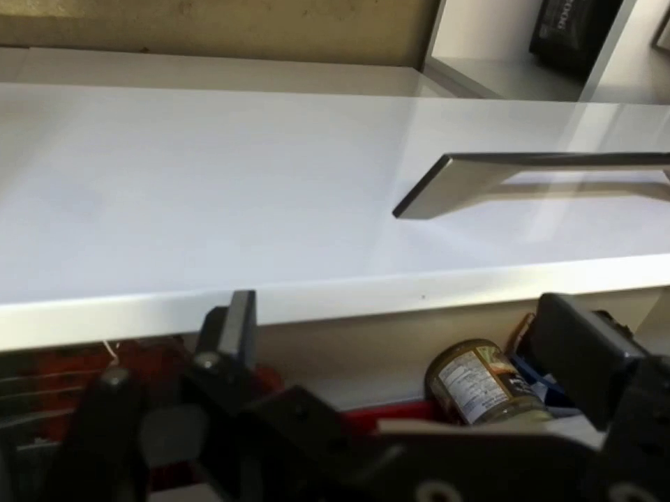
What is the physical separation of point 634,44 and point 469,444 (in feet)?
2.117

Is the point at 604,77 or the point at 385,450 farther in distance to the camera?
the point at 604,77

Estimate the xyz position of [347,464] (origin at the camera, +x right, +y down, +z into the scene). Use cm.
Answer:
(0.2, 3.3, 8.0)

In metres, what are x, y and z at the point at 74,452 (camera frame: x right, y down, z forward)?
(-0.045, 0.035, 0.085)

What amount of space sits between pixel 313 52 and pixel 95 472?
1037 mm

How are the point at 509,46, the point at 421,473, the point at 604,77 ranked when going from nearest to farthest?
the point at 421,473
the point at 604,77
the point at 509,46

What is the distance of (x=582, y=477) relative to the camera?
86 millimetres

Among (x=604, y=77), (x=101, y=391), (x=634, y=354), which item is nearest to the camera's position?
(x=101, y=391)

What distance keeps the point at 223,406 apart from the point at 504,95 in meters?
0.792

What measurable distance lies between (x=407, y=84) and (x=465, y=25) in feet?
0.592

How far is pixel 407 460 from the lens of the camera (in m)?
0.080

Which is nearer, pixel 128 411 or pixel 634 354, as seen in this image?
pixel 128 411

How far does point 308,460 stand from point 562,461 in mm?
45

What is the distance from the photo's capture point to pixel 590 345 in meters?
0.138

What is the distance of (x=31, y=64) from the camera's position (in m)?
0.724

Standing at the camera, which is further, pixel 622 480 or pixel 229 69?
pixel 229 69

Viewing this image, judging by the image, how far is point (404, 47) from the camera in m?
1.072

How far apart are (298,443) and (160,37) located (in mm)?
994

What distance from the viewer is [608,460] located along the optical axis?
0.269 feet

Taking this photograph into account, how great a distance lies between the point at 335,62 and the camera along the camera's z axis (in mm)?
1045

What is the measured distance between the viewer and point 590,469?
8.5cm

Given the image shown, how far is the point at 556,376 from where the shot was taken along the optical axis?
154 mm

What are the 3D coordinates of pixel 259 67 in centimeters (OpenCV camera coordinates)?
(-13.0, -31.3, 86.7)
